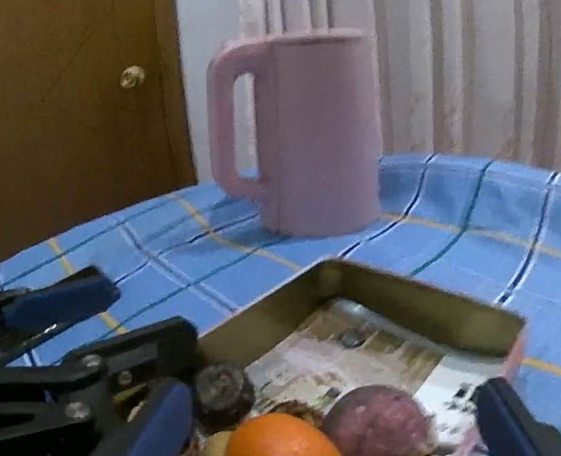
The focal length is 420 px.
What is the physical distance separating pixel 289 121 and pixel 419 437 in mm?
329

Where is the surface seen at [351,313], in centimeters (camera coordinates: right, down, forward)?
(5.1, 6.1, 29.2)

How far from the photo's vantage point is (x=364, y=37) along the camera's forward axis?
0.393 m

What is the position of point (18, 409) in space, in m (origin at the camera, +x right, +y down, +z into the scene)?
(-0.070, 0.044, 0.085)

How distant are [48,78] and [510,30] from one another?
4.215ft

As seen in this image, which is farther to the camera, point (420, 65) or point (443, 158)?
point (420, 65)

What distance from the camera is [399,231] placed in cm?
43.0

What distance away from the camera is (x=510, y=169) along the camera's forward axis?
416 millimetres

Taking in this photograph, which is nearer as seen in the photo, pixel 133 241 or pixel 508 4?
pixel 133 241

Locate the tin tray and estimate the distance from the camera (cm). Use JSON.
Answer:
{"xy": [415, 302], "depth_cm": 25.8}

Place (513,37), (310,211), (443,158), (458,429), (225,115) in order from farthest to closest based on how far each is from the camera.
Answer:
(513,37) → (443,158) → (310,211) → (225,115) → (458,429)

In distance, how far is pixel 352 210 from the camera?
439 mm

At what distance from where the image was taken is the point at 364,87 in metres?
0.407

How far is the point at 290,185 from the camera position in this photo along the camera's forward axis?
17.04 inches

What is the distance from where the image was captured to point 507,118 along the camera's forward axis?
112.6 centimetres

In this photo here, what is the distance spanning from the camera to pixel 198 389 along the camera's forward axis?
0.211 m

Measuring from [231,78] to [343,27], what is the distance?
2.365 ft

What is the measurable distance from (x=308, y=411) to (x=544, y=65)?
139.1cm
